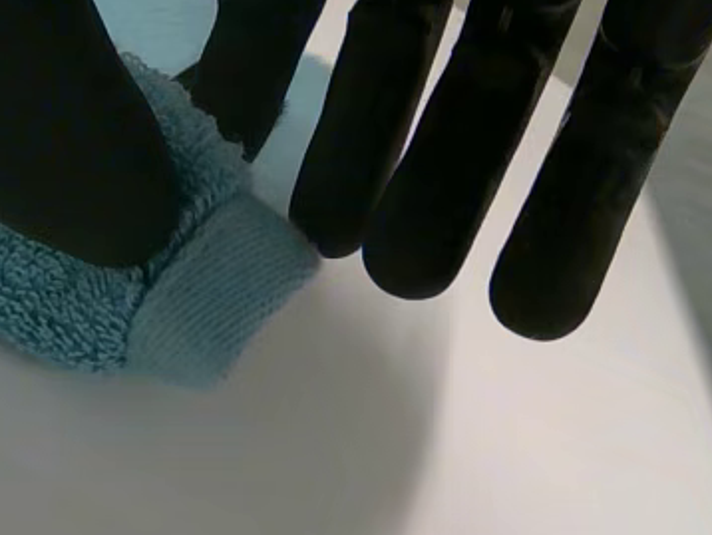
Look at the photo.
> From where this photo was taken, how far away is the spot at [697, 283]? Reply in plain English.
Its depth is about 66.8 centimetres.
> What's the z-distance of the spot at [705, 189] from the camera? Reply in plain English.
I'd say 63.2 centimetres.
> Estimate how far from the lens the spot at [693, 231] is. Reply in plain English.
It's roughly 64.9 centimetres from the lens.
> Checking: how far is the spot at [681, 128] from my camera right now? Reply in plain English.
Depth: 61.3 centimetres.
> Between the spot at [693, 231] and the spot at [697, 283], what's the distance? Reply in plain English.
Around 4.7 centimetres.
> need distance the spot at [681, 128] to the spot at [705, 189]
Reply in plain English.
Estimated: 5.5 centimetres.
